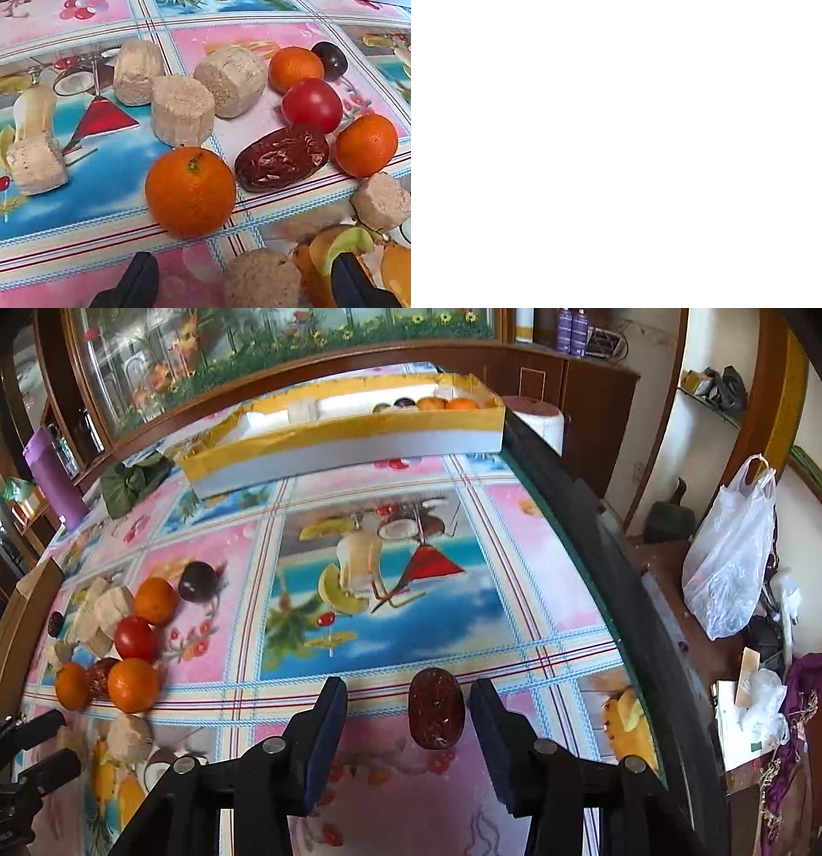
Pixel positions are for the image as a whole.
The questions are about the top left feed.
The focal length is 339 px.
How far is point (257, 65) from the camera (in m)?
0.170
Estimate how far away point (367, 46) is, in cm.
26.1
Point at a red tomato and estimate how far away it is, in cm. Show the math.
Location: (310, 104)
Opposite edges: (284, 96), (343, 112)
Apparent span = √((343 - 284)² + (112 - 96)²) = 61 px
Physical span ≈ 3.2 cm
Distance = focal length · physical span / apparent span = 339 · 3.2 / 61 = 17.8 cm
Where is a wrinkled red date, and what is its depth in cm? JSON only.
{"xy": [281, 157], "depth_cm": 14.5}
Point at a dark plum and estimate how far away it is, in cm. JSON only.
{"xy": [328, 60], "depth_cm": 20.5}
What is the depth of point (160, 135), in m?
0.158
